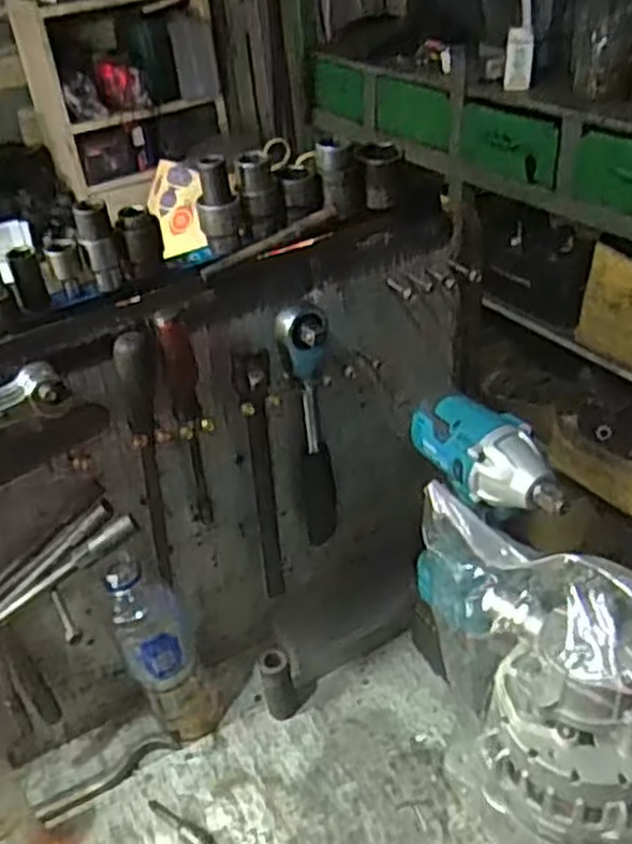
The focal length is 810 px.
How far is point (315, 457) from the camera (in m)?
0.676
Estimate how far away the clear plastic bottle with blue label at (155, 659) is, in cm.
70.6
